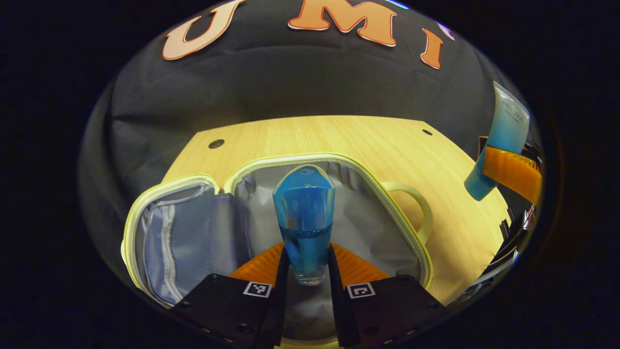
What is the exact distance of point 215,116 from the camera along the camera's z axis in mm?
466

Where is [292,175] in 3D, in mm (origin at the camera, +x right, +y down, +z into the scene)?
(-10, -1, 88)

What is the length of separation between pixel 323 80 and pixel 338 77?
0.06 m

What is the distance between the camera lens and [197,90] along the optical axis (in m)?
0.34

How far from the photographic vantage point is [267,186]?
0.29 m

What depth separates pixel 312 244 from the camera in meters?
0.09

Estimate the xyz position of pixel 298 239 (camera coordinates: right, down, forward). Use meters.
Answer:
(-0.007, 0.045, 0.092)

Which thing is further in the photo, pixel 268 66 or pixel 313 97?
pixel 313 97

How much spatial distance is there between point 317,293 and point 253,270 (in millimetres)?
104

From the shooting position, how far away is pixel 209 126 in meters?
0.49

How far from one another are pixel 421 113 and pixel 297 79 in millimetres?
617

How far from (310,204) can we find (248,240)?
171mm

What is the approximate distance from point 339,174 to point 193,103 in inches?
22.52

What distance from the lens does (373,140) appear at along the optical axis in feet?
1.48

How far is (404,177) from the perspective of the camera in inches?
12.60

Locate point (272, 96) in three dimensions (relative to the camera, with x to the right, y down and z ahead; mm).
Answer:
(-131, -321, 466)

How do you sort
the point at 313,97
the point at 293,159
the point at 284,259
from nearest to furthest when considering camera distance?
the point at 284,259
the point at 293,159
the point at 313,97

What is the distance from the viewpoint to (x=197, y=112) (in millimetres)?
419

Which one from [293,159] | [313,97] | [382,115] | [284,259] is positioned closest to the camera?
[284,259]

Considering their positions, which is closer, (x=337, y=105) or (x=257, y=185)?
(x=257, y=185)

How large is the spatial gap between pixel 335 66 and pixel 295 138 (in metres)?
0.33

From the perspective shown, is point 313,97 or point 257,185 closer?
point 257,185

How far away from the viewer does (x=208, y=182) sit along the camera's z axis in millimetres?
227
